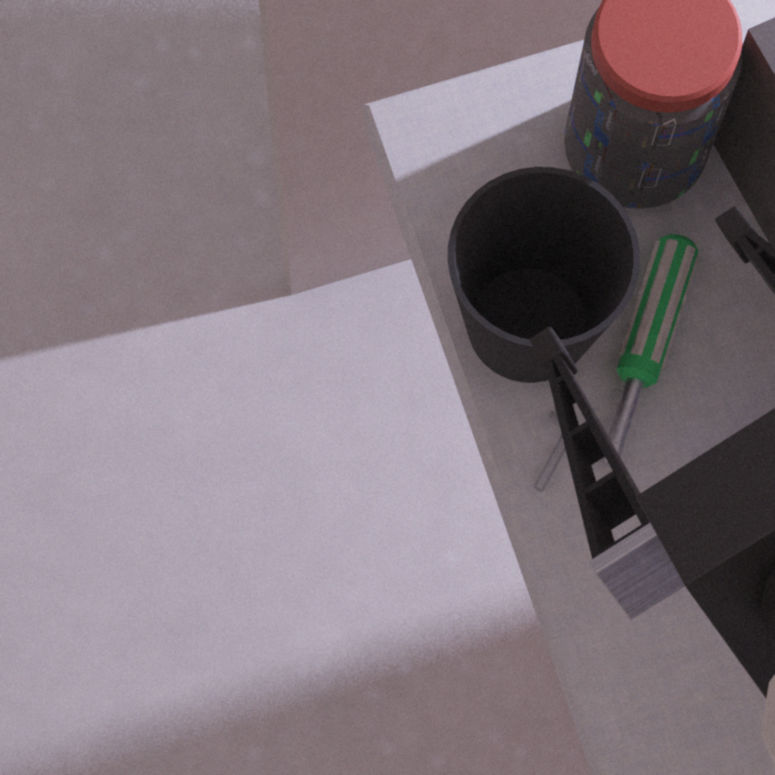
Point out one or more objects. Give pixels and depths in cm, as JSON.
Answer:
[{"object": "jar", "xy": [652, 95], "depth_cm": 98.9}, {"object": "hex key", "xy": [552, 459], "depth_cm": 106.4}]

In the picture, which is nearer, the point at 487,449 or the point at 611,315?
the point at 611,315

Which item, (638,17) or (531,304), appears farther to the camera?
(531,304)

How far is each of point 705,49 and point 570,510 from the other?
0.748 ft

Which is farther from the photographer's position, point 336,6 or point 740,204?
point 336,6

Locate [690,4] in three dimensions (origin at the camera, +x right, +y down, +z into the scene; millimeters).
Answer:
(137, -174, 1002)

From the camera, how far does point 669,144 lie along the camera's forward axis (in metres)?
1.03

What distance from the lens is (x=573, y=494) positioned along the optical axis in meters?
1.06

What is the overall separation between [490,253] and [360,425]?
758 millimetres

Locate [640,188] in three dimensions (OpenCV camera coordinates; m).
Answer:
(0.123, -0.097, 1.078)

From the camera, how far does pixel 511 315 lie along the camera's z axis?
1.09 metres

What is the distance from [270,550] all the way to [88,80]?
17.53 inches

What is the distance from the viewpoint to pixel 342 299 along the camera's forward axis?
184.7 cm

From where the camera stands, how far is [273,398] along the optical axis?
1.82 metres

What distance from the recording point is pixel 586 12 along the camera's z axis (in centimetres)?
150.7

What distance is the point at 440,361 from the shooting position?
6.009ft

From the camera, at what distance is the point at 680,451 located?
1.07 m

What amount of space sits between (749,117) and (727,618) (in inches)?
19.86
